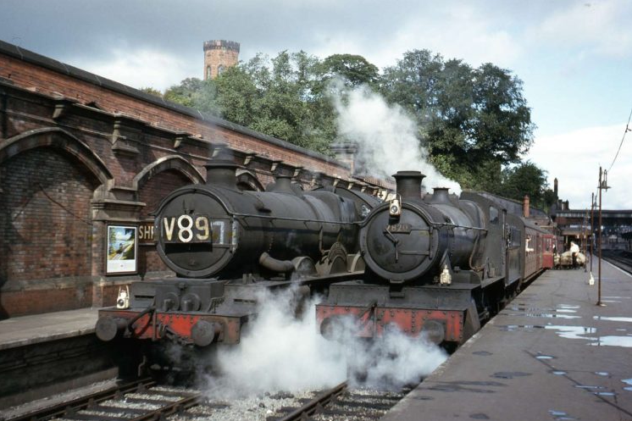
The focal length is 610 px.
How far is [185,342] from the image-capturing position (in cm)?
720

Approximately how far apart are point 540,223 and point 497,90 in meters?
9.51

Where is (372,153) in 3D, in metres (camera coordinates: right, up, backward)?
(1.90, 1.92, -20.45)

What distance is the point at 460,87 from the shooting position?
33.2 m

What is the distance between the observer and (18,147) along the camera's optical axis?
9.41 meters

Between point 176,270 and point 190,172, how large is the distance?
5.77 metres

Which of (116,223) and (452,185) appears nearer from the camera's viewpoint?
(116,223)

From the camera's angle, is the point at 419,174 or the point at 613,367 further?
the point at 419,174

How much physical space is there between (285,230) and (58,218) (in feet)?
14.3

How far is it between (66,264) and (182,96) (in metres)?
33.2

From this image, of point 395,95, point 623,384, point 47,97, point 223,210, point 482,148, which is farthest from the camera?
point 482,148

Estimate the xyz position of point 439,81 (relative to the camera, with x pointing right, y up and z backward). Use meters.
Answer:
(5.91, 6.17, -29.05)

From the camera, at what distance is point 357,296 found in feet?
26.9

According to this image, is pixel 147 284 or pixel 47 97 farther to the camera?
pixel 47 97

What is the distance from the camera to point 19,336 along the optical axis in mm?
7530

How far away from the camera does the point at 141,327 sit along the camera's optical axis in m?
7.44

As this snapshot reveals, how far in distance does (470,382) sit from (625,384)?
1564 millimetres

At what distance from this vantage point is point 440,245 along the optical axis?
785cm

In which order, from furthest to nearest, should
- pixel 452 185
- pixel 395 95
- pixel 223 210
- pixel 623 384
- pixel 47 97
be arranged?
pixel 395 95 → pixel 452 185 → pixel 47 97 → pixel 223 210 → pixel 623 384

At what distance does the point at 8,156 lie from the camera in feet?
30.3

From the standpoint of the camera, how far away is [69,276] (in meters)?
10.6

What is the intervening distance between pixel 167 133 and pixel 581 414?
9.91 metres

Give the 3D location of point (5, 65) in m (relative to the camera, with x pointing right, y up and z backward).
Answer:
(-5.24, 2.45, -10.24)
